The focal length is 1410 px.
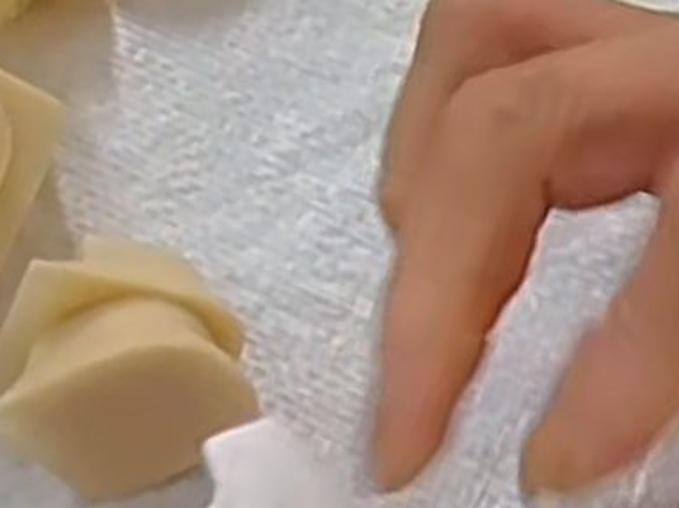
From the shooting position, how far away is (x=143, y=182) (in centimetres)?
31.1

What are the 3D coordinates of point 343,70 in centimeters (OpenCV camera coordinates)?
(0.1, -4.2, 32.2)

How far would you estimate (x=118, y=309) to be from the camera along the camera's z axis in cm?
26.2

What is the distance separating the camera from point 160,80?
32.1 centimetres

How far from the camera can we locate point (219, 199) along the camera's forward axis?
310mm

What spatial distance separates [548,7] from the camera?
0.619ft

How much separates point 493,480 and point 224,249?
0.075 metres

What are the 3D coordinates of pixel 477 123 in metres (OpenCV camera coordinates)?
(0.017, -0.016, 0.171)

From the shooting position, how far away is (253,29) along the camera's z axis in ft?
1.073

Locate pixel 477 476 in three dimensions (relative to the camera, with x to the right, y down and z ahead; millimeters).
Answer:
(27, 44, 287)

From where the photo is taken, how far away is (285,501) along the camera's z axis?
22.6 cm

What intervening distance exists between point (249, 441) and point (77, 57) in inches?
5.00

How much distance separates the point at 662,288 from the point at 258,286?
15.5cm

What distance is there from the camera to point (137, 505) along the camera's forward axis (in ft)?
0.930

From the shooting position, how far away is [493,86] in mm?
174
